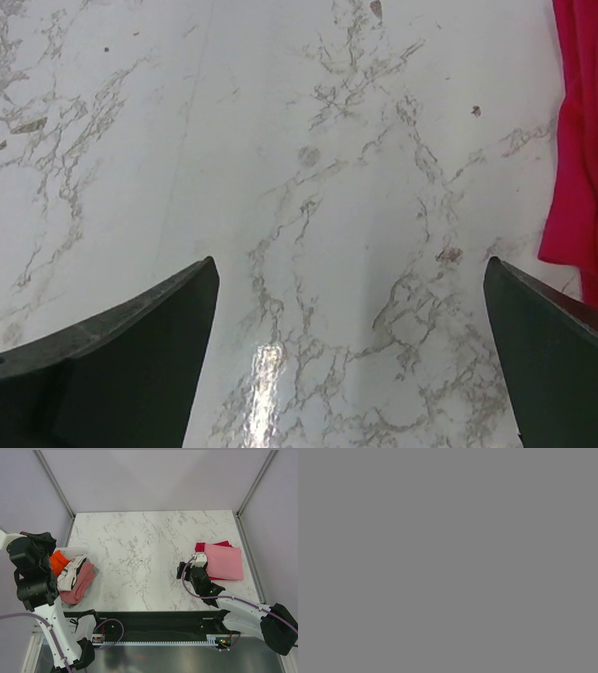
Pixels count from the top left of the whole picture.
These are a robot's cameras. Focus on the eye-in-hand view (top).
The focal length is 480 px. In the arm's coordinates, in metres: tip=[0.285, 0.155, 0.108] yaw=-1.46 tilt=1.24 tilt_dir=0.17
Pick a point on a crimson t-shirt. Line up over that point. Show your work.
Crimson t-shirt: pixel (587, 146)
Going straight down, the gripper lands at: (384, 316)
Offset right in the picture ≈ 0.103 m
Offset up in the picture ≈ 0.073 m
Picture right, in the arm's axes = (cos(yaw), sin(yaw)) = (cos(-1.46), sin(-1.46)) = (0.111, -0.994)
Picture up, in the arm's axes = (-sin(yaw), cos(yaw)) = (0.994, 0.111)
Move = offset right × picture right + offset up × picture up = 0.103 × (0.111, -0.994) + 0.073 × (0.994, 0.111) = (0.084, -0.094) m
Goal = tip + move = (0.285, 0.155) + (0.084, -0.094) = (0.369, 0.061) m
Length of the move = √(0.084² + (-0.094)²) = 0.126 m
Lined up already (within 0.02 m)? 0.126 ≥ 0.02, so no
